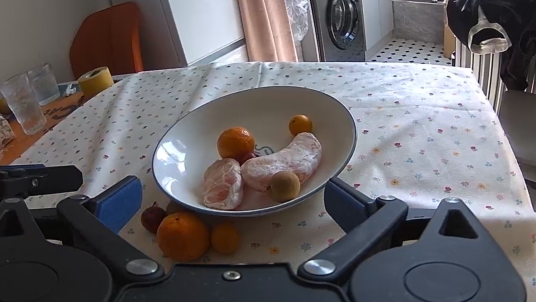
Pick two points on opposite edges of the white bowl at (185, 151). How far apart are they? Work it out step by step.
Physical size ≈ 19.5 cm
Edge pixels: (155, 180), (354, 123)
Apparent size = √((354 - 155)² + (180 - 123)²) = 207 px
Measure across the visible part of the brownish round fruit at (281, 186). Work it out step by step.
Physical size ≈ 2.4 cm
Edge pixels: (269, 186), (300, 186)
Apparent size = 300 - 269 = 31 px
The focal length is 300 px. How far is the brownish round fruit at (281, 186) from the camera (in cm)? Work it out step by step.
Distance = focal length × physical size / apparent size = 300 × 2.4 / 31 = 23.2 cm
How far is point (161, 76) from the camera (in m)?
0.637
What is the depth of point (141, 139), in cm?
42.1
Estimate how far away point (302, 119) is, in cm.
31.8
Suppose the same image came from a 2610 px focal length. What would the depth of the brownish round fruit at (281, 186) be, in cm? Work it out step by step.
Distance = focal length × physical size / apparent size = 2610 × 2.4 / 31 = 202.1 cm
